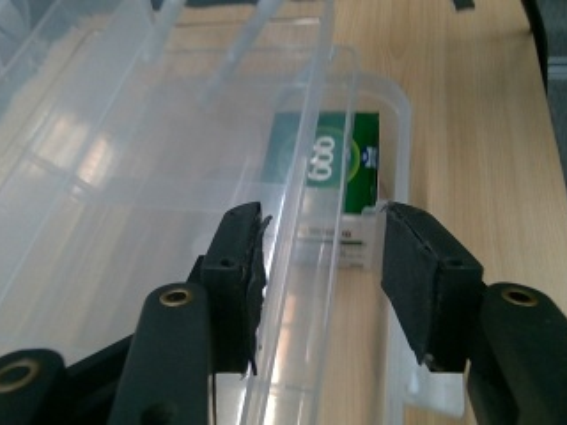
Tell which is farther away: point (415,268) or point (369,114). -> point (369,114)
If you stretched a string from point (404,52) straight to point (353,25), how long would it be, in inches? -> 3.1
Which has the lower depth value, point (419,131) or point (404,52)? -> point (419,131)
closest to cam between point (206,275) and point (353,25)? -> point (206,275)
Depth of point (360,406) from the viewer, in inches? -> 9.7
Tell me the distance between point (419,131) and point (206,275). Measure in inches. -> 12.7
